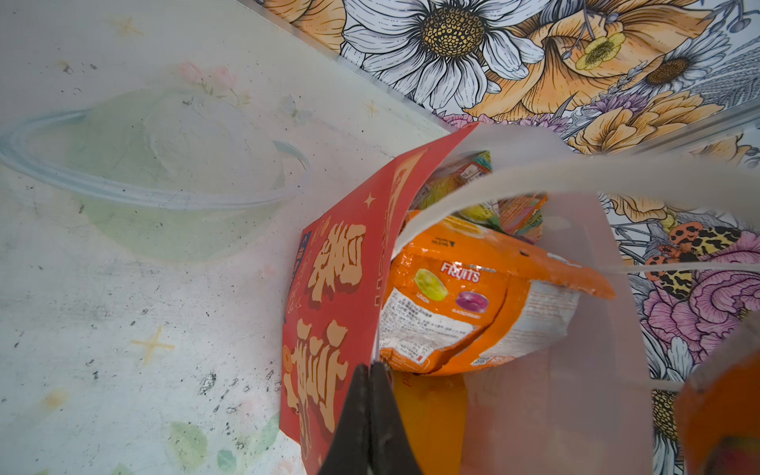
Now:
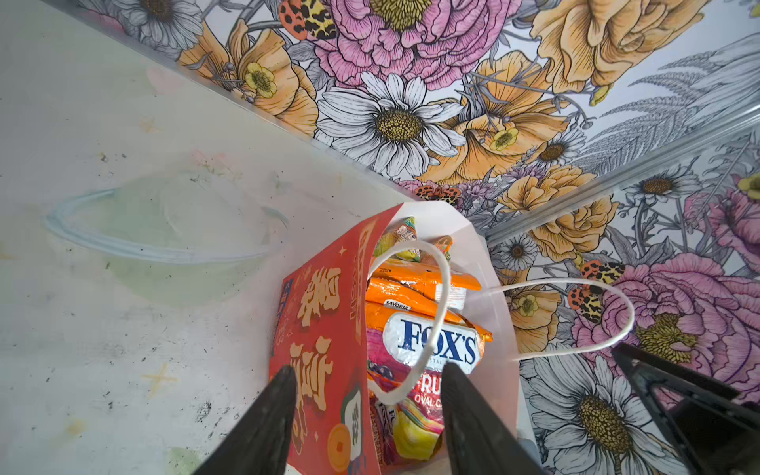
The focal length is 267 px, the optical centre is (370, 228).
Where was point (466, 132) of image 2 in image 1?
[546, 41]
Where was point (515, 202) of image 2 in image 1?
[591, 144]
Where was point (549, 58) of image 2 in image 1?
out of view
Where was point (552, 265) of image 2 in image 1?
[629, 225]
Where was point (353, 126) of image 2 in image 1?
[391, 36]
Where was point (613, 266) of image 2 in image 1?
[721, 232]
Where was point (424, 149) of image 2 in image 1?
[483, 68]
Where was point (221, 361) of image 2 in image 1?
[227, 327]
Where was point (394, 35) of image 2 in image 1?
out of view
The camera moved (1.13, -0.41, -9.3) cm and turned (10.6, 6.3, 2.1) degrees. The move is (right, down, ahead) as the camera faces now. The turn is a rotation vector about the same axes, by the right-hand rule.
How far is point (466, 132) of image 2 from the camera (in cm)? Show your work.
In image 1: (546, 41)
Lens distortion: small, but non-square pixels can throw off triangulation
Estimated depth ≈ 61.1 cm
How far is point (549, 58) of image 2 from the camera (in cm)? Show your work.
In image 1: out of view, so can't triangulate
Estimated depth ≈ 48.5 cm
